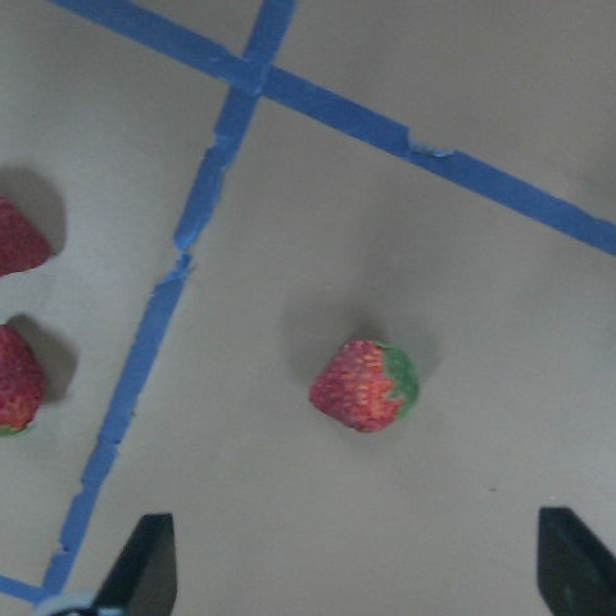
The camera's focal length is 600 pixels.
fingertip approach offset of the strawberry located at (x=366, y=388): 39 millimetres.
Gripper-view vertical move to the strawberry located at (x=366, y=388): Up.
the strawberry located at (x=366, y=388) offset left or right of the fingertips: 7 millimetres to the right.
